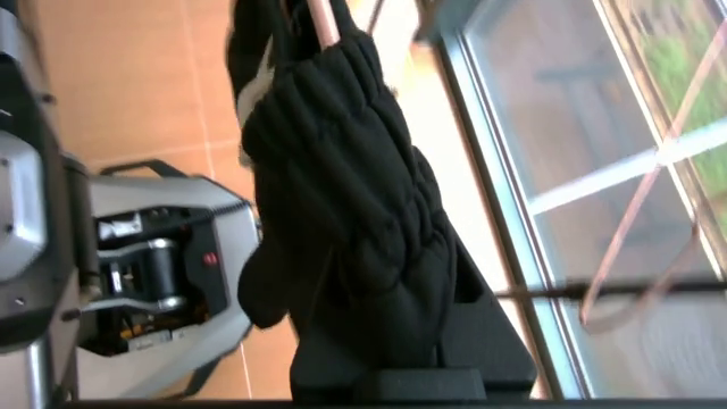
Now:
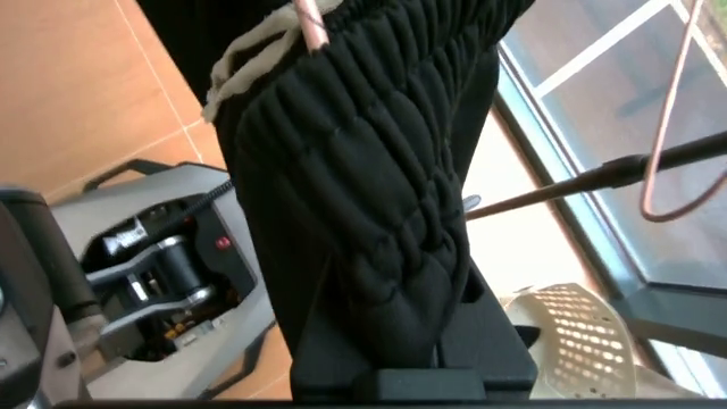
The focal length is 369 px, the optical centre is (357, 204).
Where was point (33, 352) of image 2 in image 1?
[49, 300]
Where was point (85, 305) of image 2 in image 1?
[93, 274]
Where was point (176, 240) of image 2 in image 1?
[166, 244]
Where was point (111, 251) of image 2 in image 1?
[103, 236]
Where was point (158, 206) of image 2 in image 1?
[162, 207]
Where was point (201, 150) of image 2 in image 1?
[216, 169]
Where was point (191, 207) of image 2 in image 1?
[192, 217]
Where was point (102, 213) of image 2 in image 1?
[108, 198]
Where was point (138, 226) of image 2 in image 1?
[136, 220]
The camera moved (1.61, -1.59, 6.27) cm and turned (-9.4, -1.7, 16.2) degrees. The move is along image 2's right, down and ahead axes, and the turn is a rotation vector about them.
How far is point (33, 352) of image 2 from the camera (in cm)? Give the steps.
In image 1: (49, 300)
Lens distortion: small
Without the rotation = (49, 300) rotated by (9.4, 1.7, -16.2) degrees = (108, 311)
Disparity in x = 108 - 33 = 75 px
Pixels from centre = 108 - 357 = -249 px
Depth = (focal length · move right - pixels from centre · move ahead) / disparity = (369 · 1.61 - (-249) · 6.27) / 75 = (594.09 - (-1561.23)) / 75 = 2155.32 / 75 = 28.7 cm
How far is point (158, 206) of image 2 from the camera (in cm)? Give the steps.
In image 1: (162, 207)
Lens distortion: small
Without the rotation = (162, 207) rotated by (9.4, 1.7, -16.2) degrees = (176, 200)
Disparity in x = 176 - 158 = 18 px
Pixels from centre = 176 - 357 = -181 px
Depth = (focal length · move right - pixels from centre · move ahead) / disparity = (369 · 1.61 - (-181) · 6.27) / 18 = (594.09 - (-1134.87)) / 18 = 1728.96 / 18 = 96.1 cm
